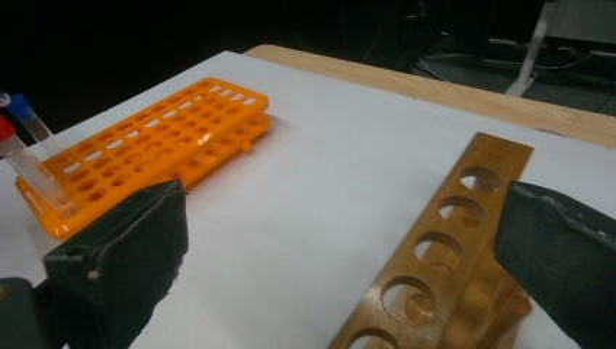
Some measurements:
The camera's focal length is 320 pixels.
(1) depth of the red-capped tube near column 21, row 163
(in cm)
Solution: 25.0 cm
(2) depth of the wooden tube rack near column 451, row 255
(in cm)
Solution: 15.8 cm
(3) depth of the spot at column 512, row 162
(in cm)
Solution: 19.1 cm
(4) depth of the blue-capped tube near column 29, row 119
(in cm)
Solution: 29.4 cm
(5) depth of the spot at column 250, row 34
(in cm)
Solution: 149.2 cm
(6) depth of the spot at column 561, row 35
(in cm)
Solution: 133.9 cm
